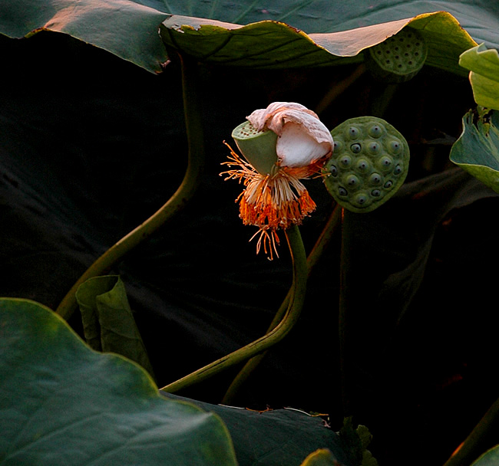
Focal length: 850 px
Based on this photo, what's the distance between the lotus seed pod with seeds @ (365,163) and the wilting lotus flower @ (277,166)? 8.5 centimetres.
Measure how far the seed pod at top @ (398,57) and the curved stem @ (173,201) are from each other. 32.7 centimetres.
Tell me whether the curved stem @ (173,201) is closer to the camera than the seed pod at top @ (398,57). No.
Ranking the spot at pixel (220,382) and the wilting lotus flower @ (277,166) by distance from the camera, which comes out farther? The spot at pixel (220,382).
